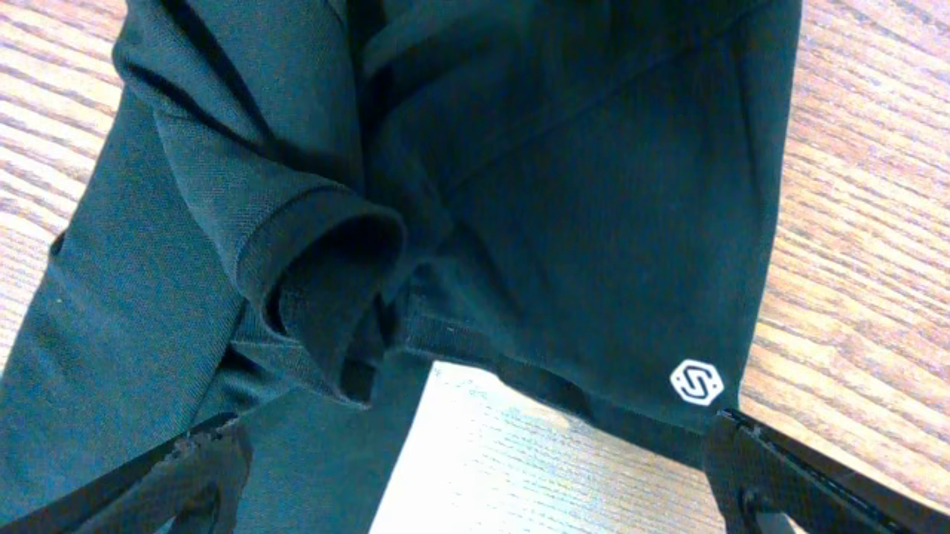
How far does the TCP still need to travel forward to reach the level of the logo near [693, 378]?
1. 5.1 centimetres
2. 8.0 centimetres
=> 2. 8.0 centimetres
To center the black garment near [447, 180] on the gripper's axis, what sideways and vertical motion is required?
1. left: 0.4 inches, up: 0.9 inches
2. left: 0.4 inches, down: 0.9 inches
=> 1. left: 0.4 inches, up: 0.9 inches
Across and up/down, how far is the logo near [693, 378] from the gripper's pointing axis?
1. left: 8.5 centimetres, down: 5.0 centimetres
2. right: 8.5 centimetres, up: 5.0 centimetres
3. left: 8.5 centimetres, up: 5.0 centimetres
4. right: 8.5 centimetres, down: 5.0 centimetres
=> 4. right: 8.5 centimetres, down: 5.0 centimetres
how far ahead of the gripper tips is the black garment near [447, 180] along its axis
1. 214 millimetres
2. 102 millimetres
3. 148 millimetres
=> 2. 102 millimetres
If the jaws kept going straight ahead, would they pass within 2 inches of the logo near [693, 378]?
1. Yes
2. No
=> 2. No
